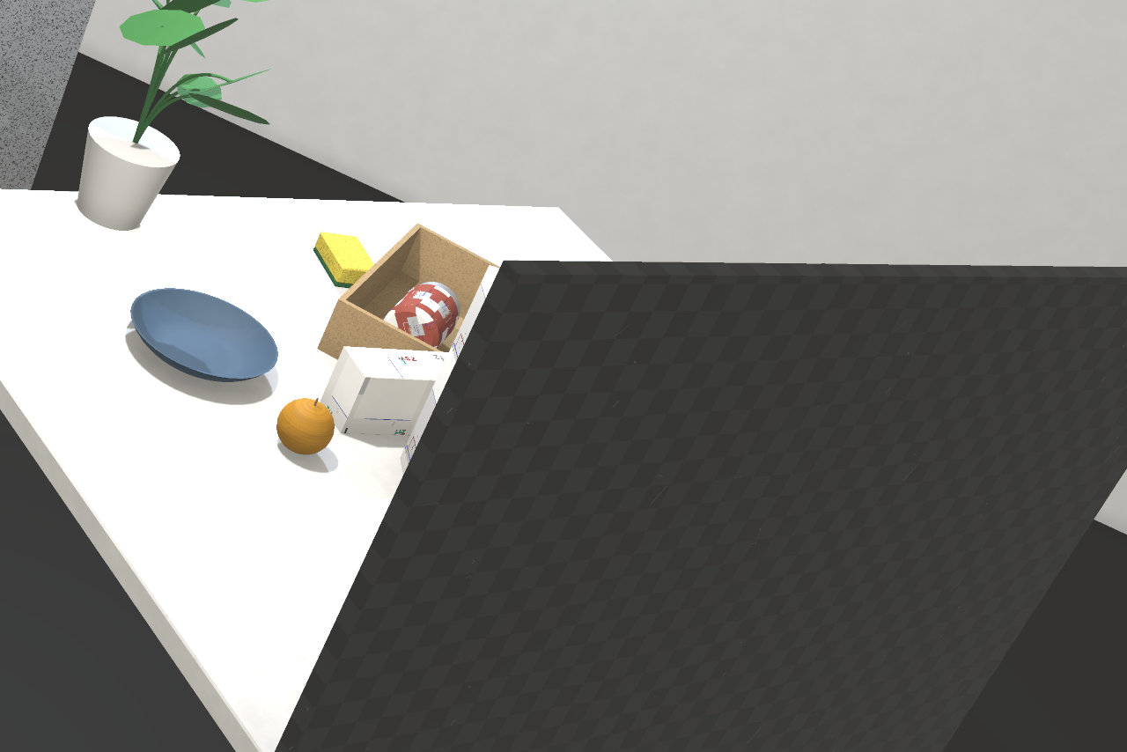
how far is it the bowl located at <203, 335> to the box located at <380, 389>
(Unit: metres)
Around 0.23 meters.
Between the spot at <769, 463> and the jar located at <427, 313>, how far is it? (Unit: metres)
Estimated: 0.70 meters.
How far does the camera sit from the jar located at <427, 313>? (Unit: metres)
I'd estimate 2.78 meters.
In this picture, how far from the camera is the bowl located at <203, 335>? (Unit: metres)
The bowl located at <203, 335> sits about 2.67 meters away.
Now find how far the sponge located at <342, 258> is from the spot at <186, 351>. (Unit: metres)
About 0.36 meters, straight-line.
